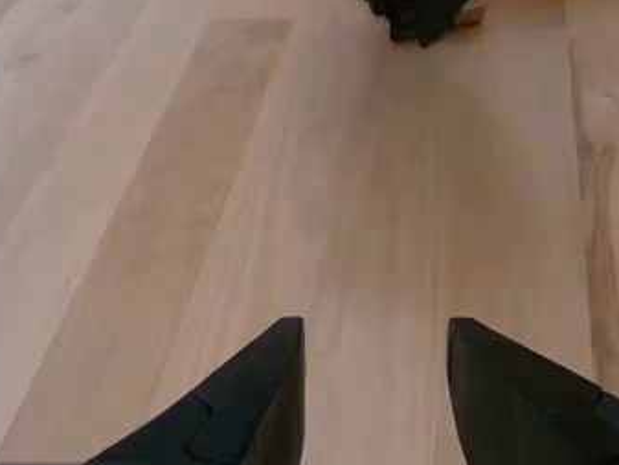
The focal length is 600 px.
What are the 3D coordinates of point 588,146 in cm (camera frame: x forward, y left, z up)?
(23.5, -11.3, 3.5)

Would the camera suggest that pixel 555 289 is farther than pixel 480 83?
No

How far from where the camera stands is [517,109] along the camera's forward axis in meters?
0.255

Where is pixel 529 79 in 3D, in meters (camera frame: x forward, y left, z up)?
(0.265, -0.099, 0.069)

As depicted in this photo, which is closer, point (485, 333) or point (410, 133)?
point (485, 333)

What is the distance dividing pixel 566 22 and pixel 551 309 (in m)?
0.163

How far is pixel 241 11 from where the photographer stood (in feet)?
1.106

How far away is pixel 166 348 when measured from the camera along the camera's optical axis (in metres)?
0.211

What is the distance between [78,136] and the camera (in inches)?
11.48

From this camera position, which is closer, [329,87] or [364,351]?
[364,351]

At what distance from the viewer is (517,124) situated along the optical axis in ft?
0.817

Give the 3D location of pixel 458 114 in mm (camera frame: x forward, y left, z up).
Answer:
(259, -65, 51)

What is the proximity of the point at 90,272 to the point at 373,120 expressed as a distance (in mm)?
135

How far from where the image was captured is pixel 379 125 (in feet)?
0.860

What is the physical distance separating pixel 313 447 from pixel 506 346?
0.106 m

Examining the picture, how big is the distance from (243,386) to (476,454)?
4.1 cm

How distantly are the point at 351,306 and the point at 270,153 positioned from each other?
0.087m

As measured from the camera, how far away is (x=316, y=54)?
302 mm

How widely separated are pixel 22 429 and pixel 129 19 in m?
0.243

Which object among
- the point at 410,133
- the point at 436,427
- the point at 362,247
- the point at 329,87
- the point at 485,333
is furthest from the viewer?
the point at 329,87

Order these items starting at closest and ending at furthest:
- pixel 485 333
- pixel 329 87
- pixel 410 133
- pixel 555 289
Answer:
1. pixel 485 333
2. pixel 555 289
3. pixel 410 133
4. pixel 329 87

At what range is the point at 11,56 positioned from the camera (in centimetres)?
34.8

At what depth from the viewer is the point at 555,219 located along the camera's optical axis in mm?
217
